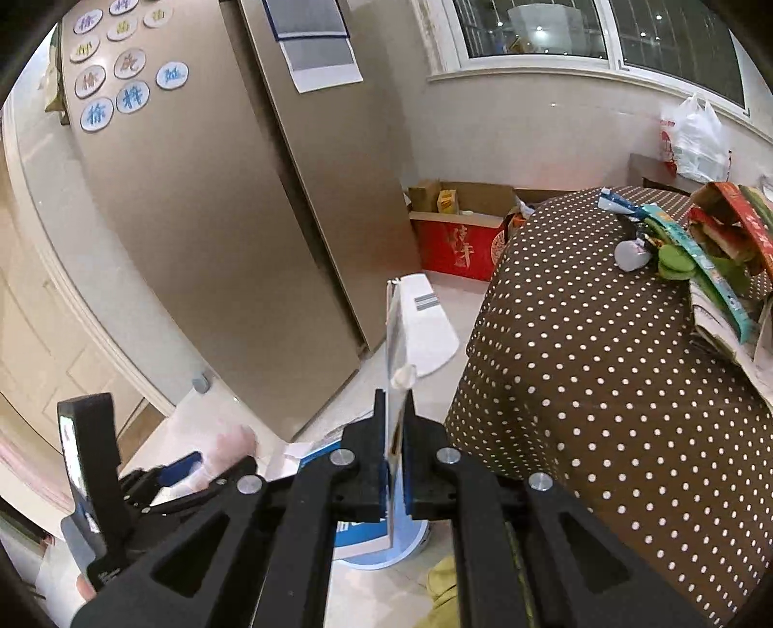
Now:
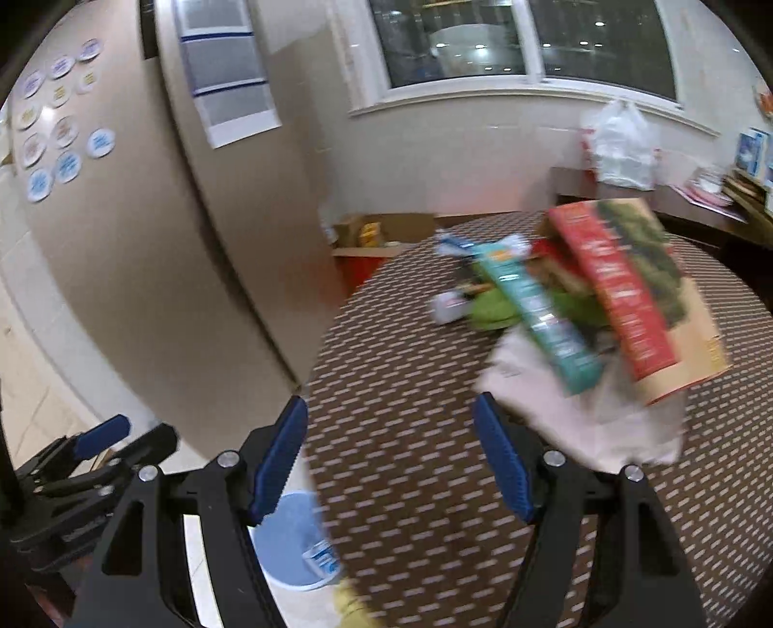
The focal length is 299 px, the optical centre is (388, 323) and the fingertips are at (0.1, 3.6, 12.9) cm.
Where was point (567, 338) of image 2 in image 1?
[730, 295]
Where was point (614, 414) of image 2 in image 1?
[764, 364]
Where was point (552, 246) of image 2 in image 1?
[706, 216]
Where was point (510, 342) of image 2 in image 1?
[696, 291]
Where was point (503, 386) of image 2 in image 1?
[710, 326]
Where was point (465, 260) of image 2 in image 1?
[628, 217]
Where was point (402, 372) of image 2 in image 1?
[604, 312]
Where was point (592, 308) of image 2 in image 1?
[738, 274]
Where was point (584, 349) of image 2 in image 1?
[741, 307]
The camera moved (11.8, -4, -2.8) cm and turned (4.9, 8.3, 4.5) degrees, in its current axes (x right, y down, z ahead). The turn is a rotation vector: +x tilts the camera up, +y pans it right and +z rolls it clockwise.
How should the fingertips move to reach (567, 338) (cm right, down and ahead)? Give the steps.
In image 1: (730, 295)
Lens distortion: too large to triangulate
Estimated depth: about 17.0 cm
Right of the camera: about 11.7 cm
Down from the camera: about 1.0 cm
Offset = (right, down, depth) - fingertips = (11.7, 1.0, 17.0) - (0.1, 3.6, 12.9) = (11.6, -2.6, 4.1) cm
Between the fingers? no
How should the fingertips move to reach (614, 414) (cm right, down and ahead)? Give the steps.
In image 1: (764, 364)
Lens distortion: too large to triangulate
Estimated depth: about 13.3 cm
Right of the camera: about 13.4 cm
Down from the camera: about 5.4 cm
Offset = (right, down, depth) - fingertips = (13.4, 5.4, 13.3) - (0.1, 3.6, 12.9) = (13.3, 1.8, 0.4) cm
Between the fingers? no
